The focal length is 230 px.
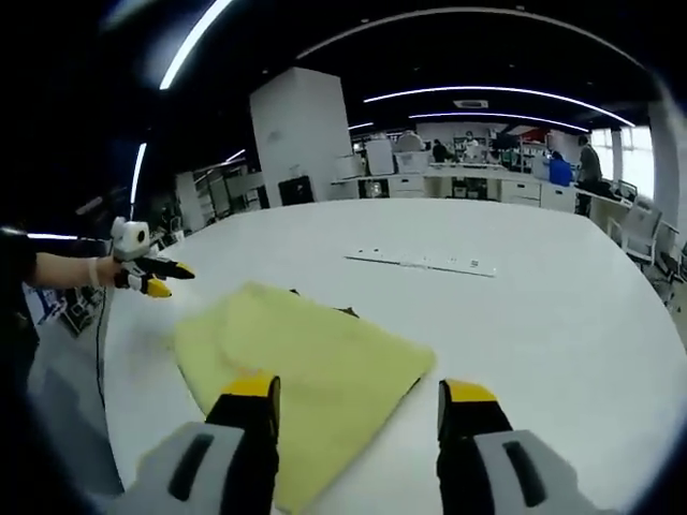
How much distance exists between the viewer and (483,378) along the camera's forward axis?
17.4 centimetres

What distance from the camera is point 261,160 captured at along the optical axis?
2793mm

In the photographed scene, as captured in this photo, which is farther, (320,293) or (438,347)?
(320,293)

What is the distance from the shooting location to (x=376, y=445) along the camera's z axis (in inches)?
5.53

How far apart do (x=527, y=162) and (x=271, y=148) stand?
5.20m

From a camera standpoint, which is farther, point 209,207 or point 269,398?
point 209,207

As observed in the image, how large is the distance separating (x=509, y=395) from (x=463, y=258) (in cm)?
28.8

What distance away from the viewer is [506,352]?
19.2 cm

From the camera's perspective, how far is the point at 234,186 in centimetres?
515.1

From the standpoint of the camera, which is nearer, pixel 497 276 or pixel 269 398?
pixel 269 398

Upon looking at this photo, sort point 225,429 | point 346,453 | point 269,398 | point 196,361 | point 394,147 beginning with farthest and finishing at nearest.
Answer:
1. point 394,147
2. point 196,361
3. point 346,453
4. point 269,398
5. point 225,429

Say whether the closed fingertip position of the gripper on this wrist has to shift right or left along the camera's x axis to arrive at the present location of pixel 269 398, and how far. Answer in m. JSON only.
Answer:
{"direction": "left", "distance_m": 0.048}

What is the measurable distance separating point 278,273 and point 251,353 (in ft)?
0.76

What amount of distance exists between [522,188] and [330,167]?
2.32 m

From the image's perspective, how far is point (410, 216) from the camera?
68.7cm

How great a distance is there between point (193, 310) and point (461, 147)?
19.897ft

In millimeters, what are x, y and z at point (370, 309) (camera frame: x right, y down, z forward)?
(20, 48, 303)

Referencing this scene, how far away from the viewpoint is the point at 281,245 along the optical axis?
0.63 metres

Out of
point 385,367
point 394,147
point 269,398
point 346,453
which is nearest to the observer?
point 269,398

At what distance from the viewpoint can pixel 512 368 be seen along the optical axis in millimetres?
172

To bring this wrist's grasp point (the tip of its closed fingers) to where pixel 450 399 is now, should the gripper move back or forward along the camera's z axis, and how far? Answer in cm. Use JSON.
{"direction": "back", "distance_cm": 4.8}

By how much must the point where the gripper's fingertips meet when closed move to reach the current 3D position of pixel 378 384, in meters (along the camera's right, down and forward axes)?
(0.009, 0.045, 0.060)

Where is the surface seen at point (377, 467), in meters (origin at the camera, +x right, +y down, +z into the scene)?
(0.016, 0.144, 0.123)

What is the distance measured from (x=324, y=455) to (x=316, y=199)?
2.82m

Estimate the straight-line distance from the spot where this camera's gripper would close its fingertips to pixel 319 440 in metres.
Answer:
0.09

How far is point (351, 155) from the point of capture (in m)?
2.37

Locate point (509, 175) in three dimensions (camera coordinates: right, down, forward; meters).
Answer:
(1.634, -1.057, 1.846)
